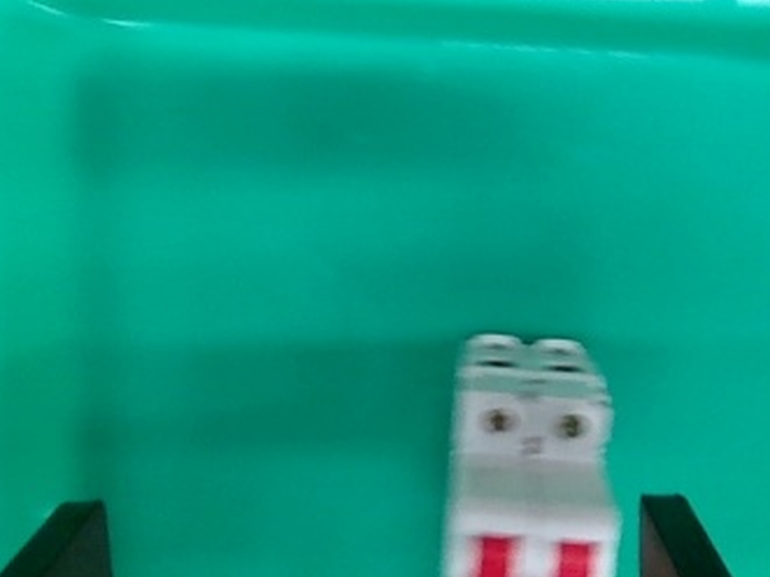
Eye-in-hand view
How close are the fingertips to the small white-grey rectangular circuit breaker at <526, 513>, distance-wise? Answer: about 5.1 cm
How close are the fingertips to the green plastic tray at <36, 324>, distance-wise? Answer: about 13.9 cm
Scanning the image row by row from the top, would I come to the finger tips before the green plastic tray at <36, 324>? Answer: no
